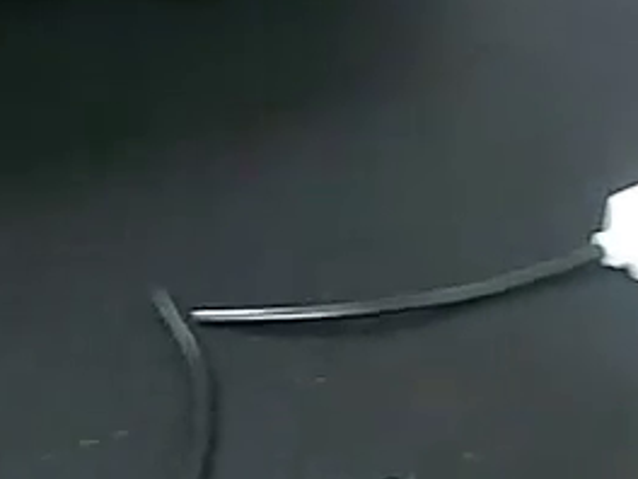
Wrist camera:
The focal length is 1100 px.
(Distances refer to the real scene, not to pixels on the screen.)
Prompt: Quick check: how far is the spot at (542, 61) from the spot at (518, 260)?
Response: 10.7cm

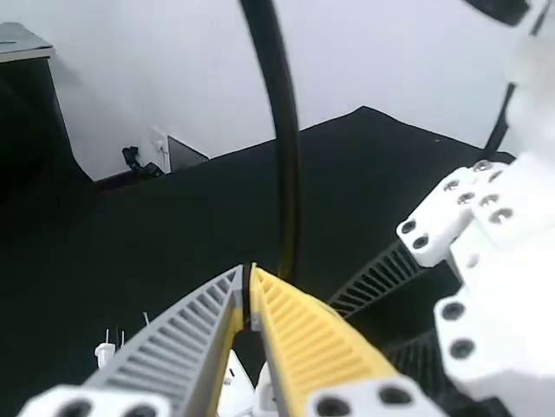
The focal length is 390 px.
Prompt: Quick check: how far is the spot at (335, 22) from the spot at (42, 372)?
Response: 76.6cm

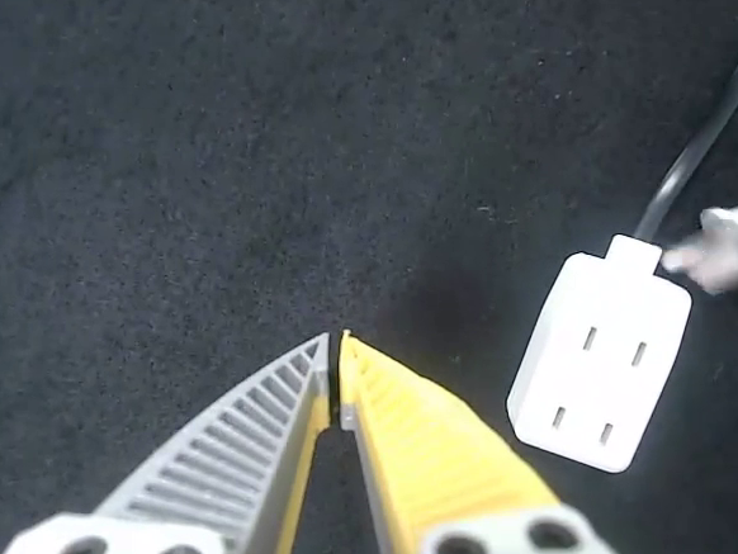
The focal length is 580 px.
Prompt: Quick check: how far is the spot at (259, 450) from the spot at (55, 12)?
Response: 12.6cm

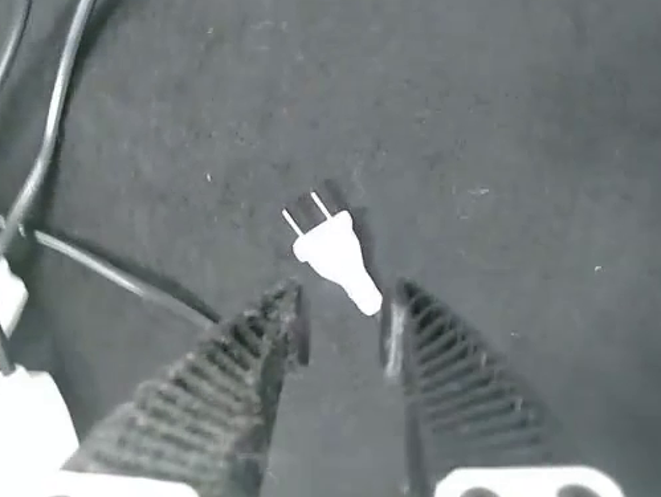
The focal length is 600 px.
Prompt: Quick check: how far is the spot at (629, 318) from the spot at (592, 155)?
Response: 6.8cm

